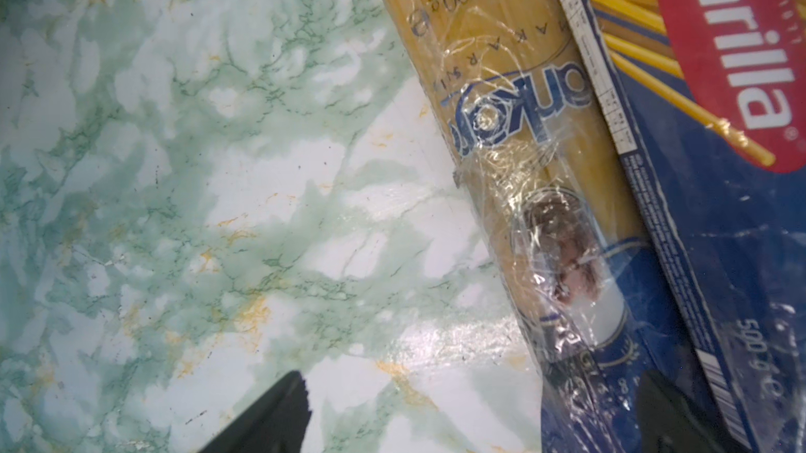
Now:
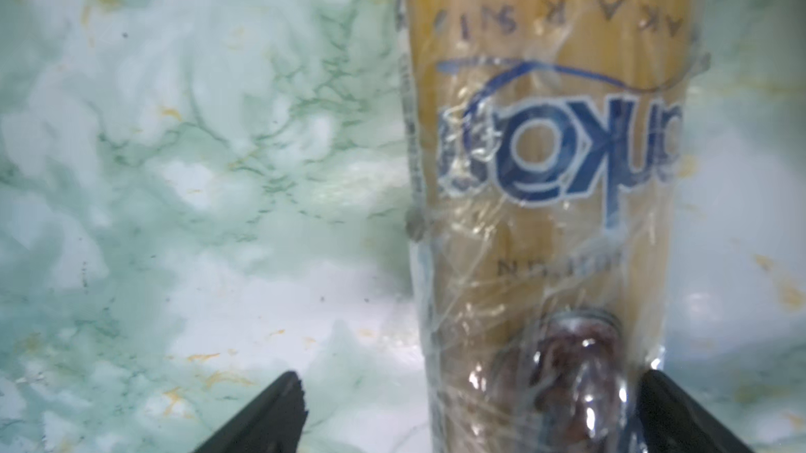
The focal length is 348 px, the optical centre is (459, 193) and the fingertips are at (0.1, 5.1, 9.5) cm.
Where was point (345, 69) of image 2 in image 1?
[311, 19]
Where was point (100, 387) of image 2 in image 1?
[161, 258]
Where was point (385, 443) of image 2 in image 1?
[338, 265]
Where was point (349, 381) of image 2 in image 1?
[316, 223]
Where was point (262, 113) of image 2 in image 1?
[266, 51]
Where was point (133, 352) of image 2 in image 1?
[184, 226]
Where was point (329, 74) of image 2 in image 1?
[302, 23]
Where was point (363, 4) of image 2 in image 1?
out of view
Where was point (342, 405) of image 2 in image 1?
[312, 242]
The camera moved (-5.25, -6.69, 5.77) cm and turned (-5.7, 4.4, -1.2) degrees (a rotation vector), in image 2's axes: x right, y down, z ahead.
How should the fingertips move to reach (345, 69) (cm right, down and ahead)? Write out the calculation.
Same point in image 1: (311, 19)
Lens distortion: small, but non-square pixels can throw off triangulation
Depth ~ 10.2 cm
Right of the camera ~ -3.4 cm
Down from the camera ~ -3.4 cm
Offset = (right, down, depth) - fingertips = (-3.4, -3.4, 10.2) - (0.1, 5.1, 9.5) = (-3.5, -8.5, 0.7) cm
Between the fingers? no
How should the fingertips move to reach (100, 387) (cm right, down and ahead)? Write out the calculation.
Same point in image 1: (161, 258)
Lens distortion: small
Without the rotation = (161, 258) rotated by (5.7, -4.4, 1.2) degrees = (115, 219)
Parallax in y = 219 - 387 = -168 px
Pixels from centre = 219 - 193 = 26 px
Depth = (focal length * move down - pixels from centre * move ahead) / parallax = (348 * (-6.69) - 26 * 5.77) / (-168) = (-2328.12 - 150.02) / (-168) = -2478.14 / (-168) = 14.8 cm
Right of the camera ~ -15.4 cm
Down from the camera ~ 7.7 cm
Offset = (right, down, depth) - fingertips = (-15.4, 7.7, 14.8) - (0.1, 5.1, 9.5) = (-15.5, 2.6, 5.3) cm
Between the fingers? no
